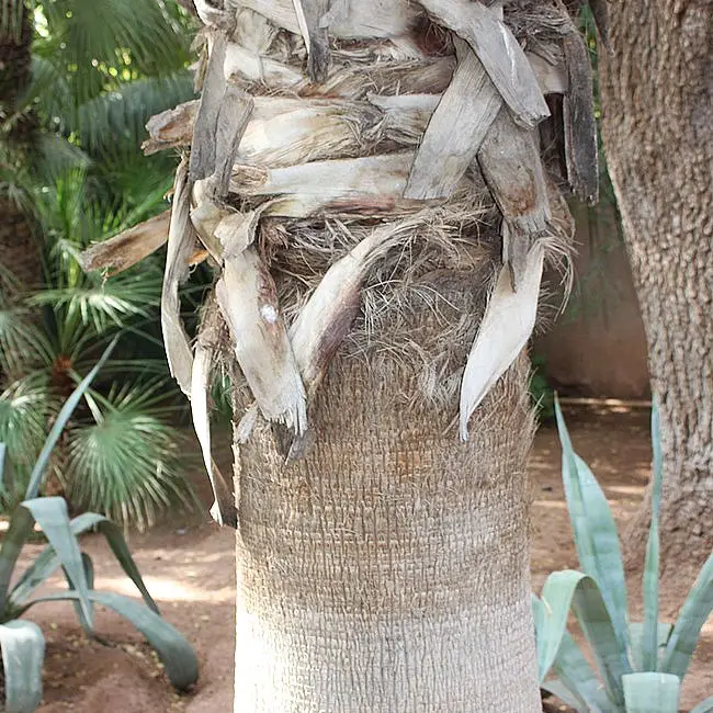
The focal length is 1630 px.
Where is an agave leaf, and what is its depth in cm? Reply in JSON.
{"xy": [652, 554], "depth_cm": 350.8}
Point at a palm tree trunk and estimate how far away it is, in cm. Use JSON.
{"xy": [388, 559], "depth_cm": 246.7}
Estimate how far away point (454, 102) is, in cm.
238.2
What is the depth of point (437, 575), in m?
2.48
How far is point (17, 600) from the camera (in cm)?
424.4
